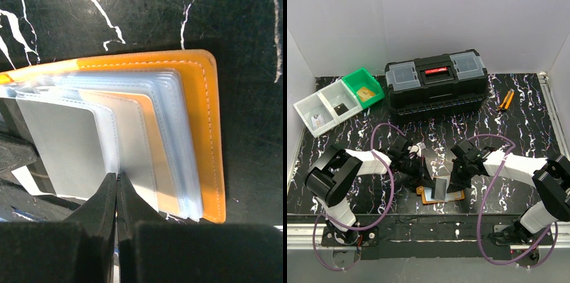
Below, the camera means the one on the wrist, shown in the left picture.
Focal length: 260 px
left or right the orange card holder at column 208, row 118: Right.
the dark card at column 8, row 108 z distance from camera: 13.7 cm.
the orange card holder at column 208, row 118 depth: 9.7 cm.
